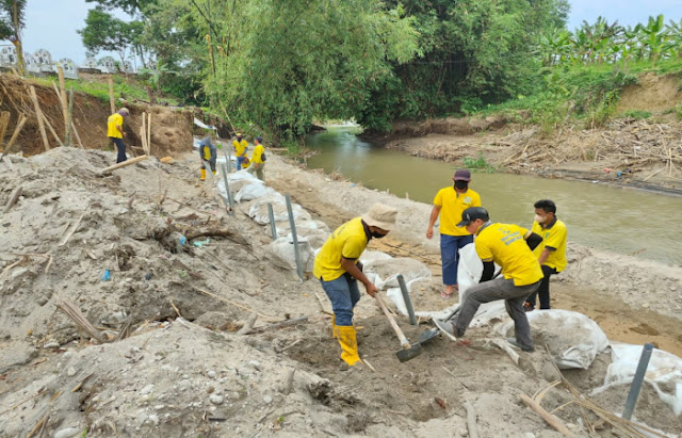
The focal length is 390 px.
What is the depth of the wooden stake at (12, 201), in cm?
480.9
